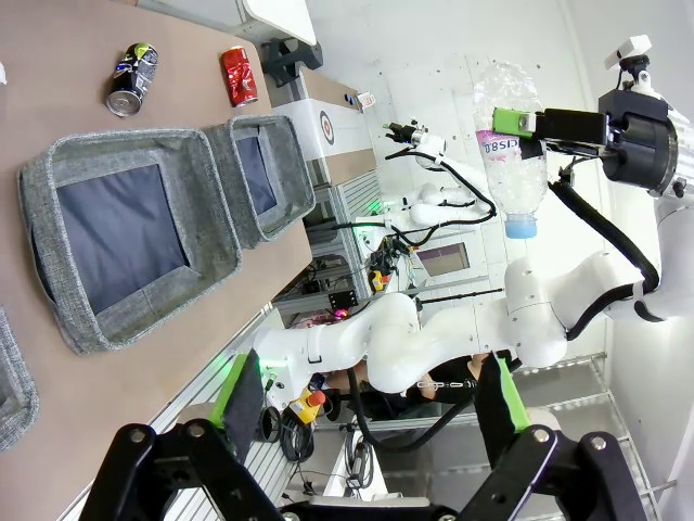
Operator: Say whether the surface at (185, 347) is located less than 10in from the camera that shot this. Yes or no?
Robot: No
Operator: camera to the surface at (560, 20) distance pls
In inches, please. Leave out the unit.
Robot: 96.3
Operator: What's farther from the viewpoint: the surface at (229, 191) or the surface at (337, 481)?
Robot: surface at (337, 481)
Operator: As seen in the photo, which lies farther from the camera: the surface at (141, 368) or the surface at (39, 272)?
Robot: surface at (141, 368)
